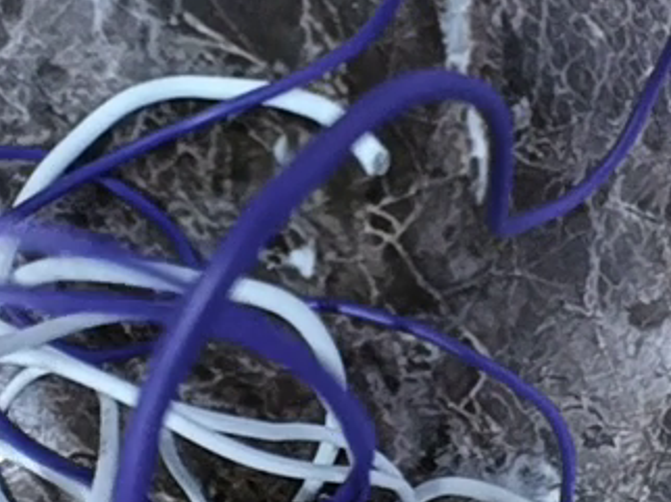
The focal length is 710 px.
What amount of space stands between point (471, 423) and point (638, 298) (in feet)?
0.108

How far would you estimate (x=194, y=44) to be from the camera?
86 millimetres

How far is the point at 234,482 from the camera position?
0.326ft

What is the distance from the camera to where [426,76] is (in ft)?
0.301

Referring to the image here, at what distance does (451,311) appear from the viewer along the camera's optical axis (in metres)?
0.101

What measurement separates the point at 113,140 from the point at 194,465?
0.046 m

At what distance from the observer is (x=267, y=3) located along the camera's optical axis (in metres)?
0.087

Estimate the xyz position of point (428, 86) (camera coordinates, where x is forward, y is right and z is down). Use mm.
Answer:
(92, 12, -22)

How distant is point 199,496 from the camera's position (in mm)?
97

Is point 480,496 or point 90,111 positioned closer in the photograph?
point 90,111

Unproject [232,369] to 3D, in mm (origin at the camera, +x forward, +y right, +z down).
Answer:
(96, -14, 16)

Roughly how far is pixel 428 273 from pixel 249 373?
0.092 ft

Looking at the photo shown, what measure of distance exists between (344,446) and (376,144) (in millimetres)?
43

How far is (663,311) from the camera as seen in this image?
0.109 m

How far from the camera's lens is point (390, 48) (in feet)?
0.298

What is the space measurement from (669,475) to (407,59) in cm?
8.9

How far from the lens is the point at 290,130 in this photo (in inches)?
3.57

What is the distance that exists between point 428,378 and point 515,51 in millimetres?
48

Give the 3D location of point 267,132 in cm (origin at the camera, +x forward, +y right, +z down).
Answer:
(9.0, -0.9, -1.5)
